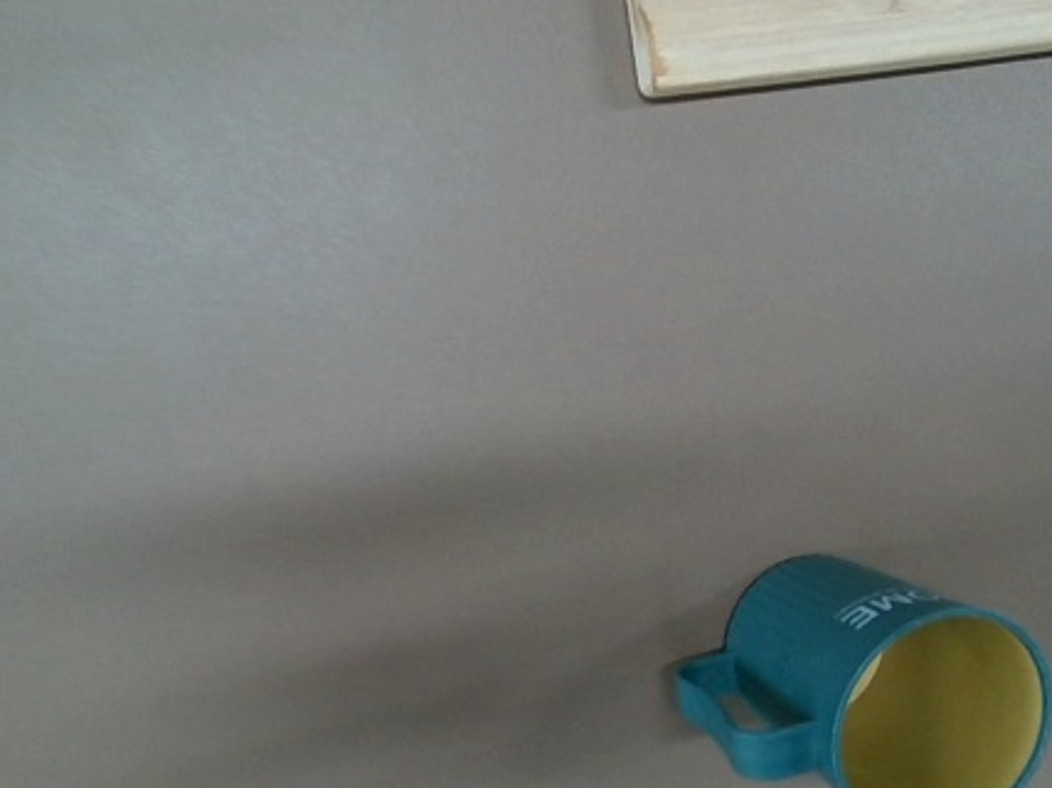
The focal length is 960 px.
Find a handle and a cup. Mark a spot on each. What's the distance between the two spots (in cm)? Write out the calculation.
Handle: pixel (767, 742), depth ≈ 31.1 cm
Cup: pixel (856, 675), depth ≈ 29.8 cm
Gap across the image ≈ 3.4 cm
Depth gap = 31.1 - 29.8 = 1.3 cm
Straight-line distance = √(gap across the image² + depth gap²) = √(3.4² + 1.3²) = 3.6 cm
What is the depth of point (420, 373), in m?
0.34
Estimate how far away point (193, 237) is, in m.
0.32
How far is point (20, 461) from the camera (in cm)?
31.9
